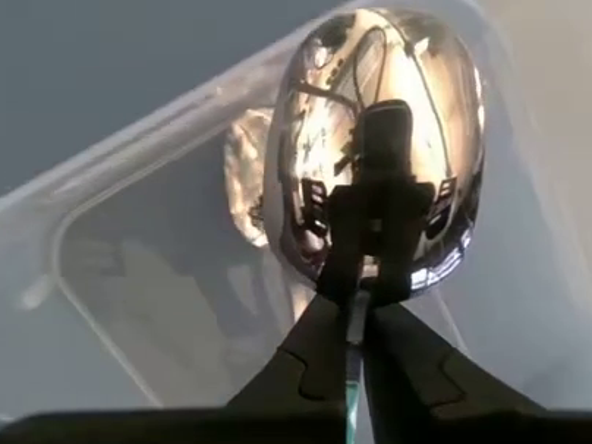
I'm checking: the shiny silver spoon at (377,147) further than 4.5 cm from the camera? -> yes
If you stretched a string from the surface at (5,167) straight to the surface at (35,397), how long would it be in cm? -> 8.3 cm
